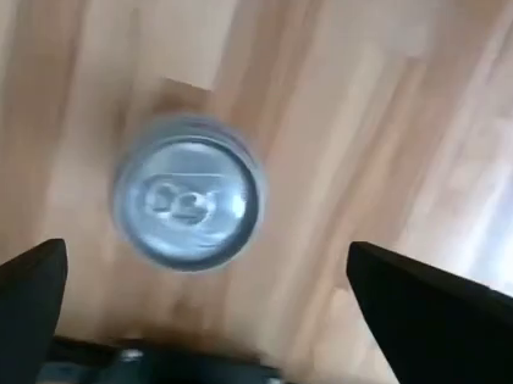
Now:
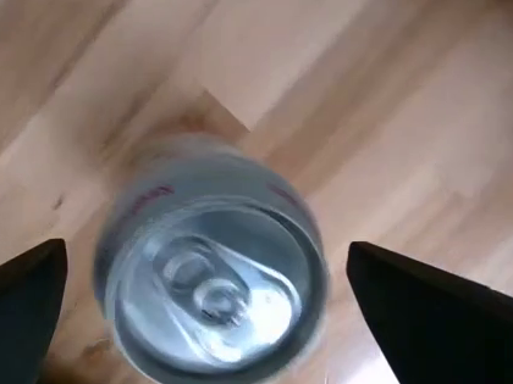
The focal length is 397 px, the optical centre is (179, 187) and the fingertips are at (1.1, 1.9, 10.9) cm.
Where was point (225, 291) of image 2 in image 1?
[190, 197]
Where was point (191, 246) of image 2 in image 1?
[156, 181]
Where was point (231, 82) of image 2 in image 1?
[180, 63]
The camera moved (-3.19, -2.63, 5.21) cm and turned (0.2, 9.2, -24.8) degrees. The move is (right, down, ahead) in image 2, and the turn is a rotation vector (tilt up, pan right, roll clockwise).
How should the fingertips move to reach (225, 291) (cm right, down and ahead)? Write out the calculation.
In image 1: (190, 197)
Lens distortion: small
With the camera's turn undone = (190, 197) rotated by (-0.2, -9.2, 24.8) degrees = (122, 188)
Parallax in x = 122 - 225 = -103 px
Pixels from centre = 122 - 179 = -57 px
Depth = (focal length * move right - pixels from centre * move ahead) / parallax = (397 * (-3.19) - (-57) * 5.21) / (-103) = (-1266.43 - (-296.97)) / (-103) = -969.46 / (-103) = 9.4 cm
Right of the camera = (x - centre x) * depth / focal length = (225 - 179) * 9.4 / 397 = 1.1 cm
Down from the camera = (y - centre y) * depth / focal length = (291 - 187) * 9.4 / 397 = 2.5 cm
From the fingertips = (right, down, depth) - fingertips = (1.1, 2.5, 9.4) - (1.1, 1.9, 10.9) = (0.0, 0.6, -1.5) cm
Would closing now pinch that exact spot? yes
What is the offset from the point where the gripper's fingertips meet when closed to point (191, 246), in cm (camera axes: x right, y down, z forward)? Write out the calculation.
In image 1: (156, 181)
Lens distortion: small
With the camera's turn undone = (156, 181) rotated by (-0.2, -9.2, 24.8) degrees = (97, 159)
Parallax in x = 97 - 191 = -94 px
Pixels from centre = 97 - 179 = -82 px
Depth = (focal length * move right - pixels from centre * move ahead) / parallax = (397 * (-3.19) - (-82) * 5.21) / (-94) = (-1266.43 - (-427.22)) / (-94) = -839.21 / (-94) = 8.9 cm
Right of the camera = (x - centre x) * depth / focal length = (191 - 179) * 8.9 / 397 = 0.3 cm
Down from the camera = (y - centre y) * depth / focal length = (246 - 187) * 8.9 / 397 = 1.3 cm
From the fingertips = (right, down, depth) - fingertips = (0.3, 1.3, 8.9) - (1.1, 1.9, 10.9) = (-0.8, -0.6, -2.0) cm
Would closing now pinch that exact spot? maybe
